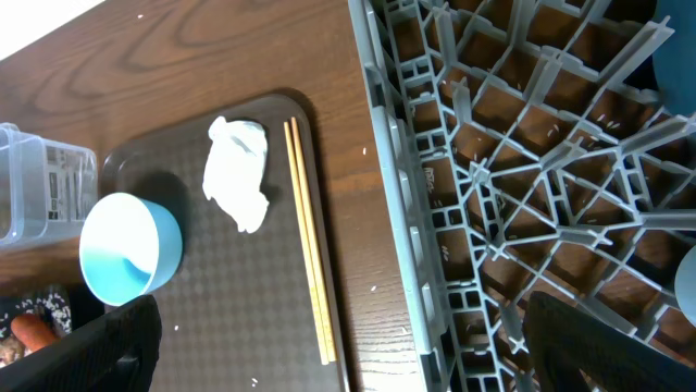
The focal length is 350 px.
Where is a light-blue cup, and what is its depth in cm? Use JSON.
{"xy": [132, 233], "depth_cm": 42.3}
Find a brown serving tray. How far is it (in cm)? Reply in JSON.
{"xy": [233, 299], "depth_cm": 37.6}
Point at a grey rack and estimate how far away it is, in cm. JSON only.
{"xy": [462, 364], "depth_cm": 28.4}
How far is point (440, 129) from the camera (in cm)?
29.7
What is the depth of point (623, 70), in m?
0.232
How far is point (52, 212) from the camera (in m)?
0.399
